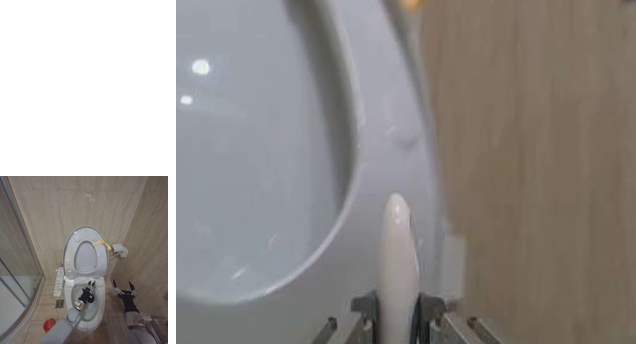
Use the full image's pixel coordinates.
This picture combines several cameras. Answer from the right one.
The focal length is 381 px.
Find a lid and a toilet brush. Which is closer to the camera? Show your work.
Lid: pixel (203, 137), depth ~ 30.9 cm
Toilet brush: pixel (397, 251), depth ~ 18.7 cm
Depths: 18.7 < 30.9
Closer to the camera: toilet brush
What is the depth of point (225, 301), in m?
0.25
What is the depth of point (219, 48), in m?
0.34
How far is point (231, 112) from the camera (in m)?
0.33
